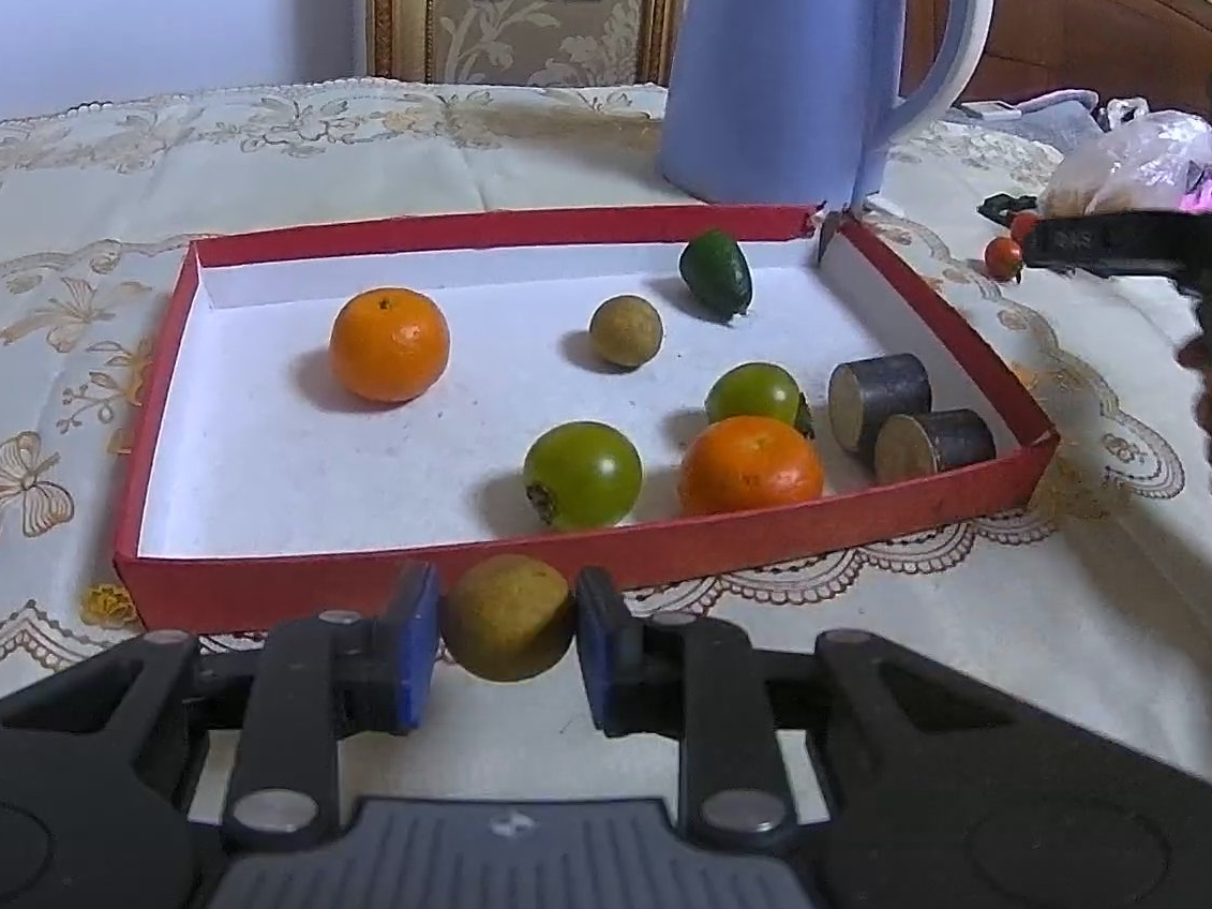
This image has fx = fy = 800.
Q1. Assuming identical actual sizes, which would cover more pixels: the blue kettle or the brown round fruit at x=507, y=621?
A1. the brown round fruit

Q2. To shift a digital zoom from framing the brown round fruit at x=507, y=621 to framing the blue kettle, which horizontal direction must the view pan in the image, left or right?
A2. right

Q3. Working up from the photo's lower edge, would the blue kettle be met sooner than the dark green fruit at x=715, y=268?
A3. no

Q4. Which would survive longer if the image were gradually cropped from the right: the brown round fruit at x=507, y=621 or the dark green fruit at x=715, y=268?
A4. the brown round fruit

Q5. If the camera focused exactly on the brown round fruit at x=507, y=621, would the blue kettle be blurred because it lies in front of the focus or behind the focus?
A5. behind the focus

